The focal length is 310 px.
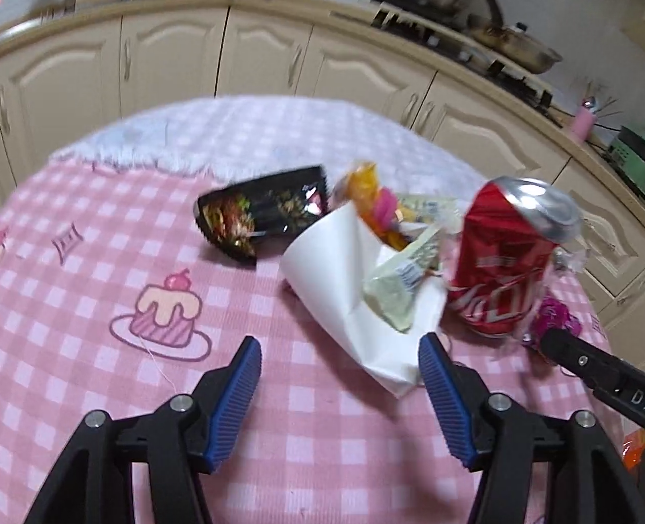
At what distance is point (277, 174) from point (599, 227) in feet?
2.84

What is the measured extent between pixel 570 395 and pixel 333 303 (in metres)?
0.20

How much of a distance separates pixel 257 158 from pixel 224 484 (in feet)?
0.76

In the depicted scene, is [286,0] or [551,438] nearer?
[551,438]

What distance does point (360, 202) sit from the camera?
7.81 inches

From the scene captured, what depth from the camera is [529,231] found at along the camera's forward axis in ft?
0.43

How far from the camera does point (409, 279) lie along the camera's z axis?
0.15m

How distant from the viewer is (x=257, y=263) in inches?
7.18

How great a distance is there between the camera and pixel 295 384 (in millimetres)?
141

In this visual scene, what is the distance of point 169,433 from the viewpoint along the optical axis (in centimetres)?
6.2

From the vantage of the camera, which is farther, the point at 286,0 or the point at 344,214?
the point at 286,0

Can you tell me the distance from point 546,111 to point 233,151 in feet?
3.17

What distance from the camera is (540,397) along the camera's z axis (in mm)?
162

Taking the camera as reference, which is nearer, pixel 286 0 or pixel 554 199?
pixel 554 199

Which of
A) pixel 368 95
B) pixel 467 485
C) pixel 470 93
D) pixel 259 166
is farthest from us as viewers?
pixel 368 95

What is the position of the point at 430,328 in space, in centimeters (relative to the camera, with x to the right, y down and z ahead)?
(5.7, 3.5, 15.6)

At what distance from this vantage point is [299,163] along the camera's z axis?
0.854 feet

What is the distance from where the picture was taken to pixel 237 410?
89mm

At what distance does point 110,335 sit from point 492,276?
0.21 meters

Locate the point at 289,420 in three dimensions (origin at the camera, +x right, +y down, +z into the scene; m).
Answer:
(-0.016, 0.072, 0.128)

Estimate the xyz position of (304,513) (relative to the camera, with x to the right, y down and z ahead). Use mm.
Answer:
(-9, 105, 100)

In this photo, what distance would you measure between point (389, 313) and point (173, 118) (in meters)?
0.28

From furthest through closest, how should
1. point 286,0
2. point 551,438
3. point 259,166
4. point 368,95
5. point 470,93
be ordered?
point 286,0 > point 368,95 > point 470,93 > point 259,166 > point 551,438
